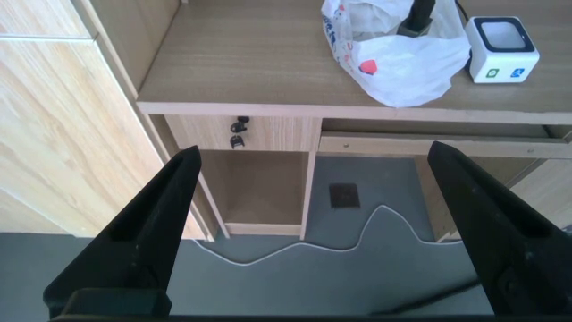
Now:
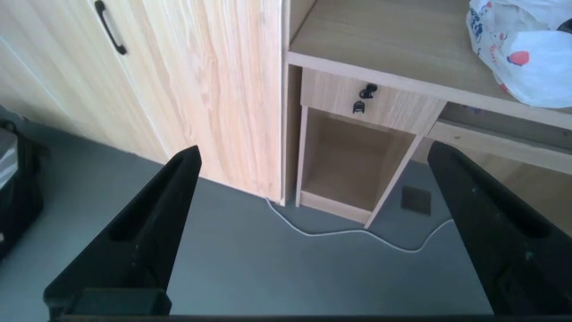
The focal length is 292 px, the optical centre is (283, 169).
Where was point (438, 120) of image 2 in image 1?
[322, 134]
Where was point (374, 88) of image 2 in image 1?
[246, 119]
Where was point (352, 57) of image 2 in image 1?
[210, 93]
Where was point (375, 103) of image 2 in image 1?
[254, 132]
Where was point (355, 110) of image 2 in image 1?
[234, 145]
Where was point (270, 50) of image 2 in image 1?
[116, 104]
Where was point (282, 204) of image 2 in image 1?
[211, 240]
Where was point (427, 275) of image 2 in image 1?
[368, 269]
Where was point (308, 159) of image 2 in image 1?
[220, 191]
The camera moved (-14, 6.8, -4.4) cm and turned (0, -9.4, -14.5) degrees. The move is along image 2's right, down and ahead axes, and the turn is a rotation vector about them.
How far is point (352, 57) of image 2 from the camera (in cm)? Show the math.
Same point in image 1: (210, 93)
Lens distortion: small
With the camera's turn undone = (210, 93) rotated by (0, 9.4, 14.5) degrees = (279, 85)
Disparity in x = 279 − 352 = -73 px
Pixels from centre = 279 − 283 = -4 px
Depth = (focal length × move right − pixels from centre × move ahead) ÷ disparity = (292 × (-14) − (-4) × (-4.4)) ÷ (-73) = (-4088 − 17.6) ÷ (-73) = -4105.6 ÷ (-73) = 56.2 cm
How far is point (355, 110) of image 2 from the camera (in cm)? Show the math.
Same point in image 1: (234, 145)
Lens distortion: small
With the camera's turn undone = (234, 145) rotated by (0, 9.4, 14.5) degrees = (289, 140)
Disparity in x = 289 − 355 = -66 px
Pixels from centre = 289 − 283 = 6 px
Depth = (focal length × move right − pixels from centre × move ahead) ÷ disparity = (292 × (-14) − 6 × (-4.4)) ÷ (-66) = (-4088 − (-26.4)) ÷ (-66) = -4061.6 ÷ (-66) = 61.5 cm
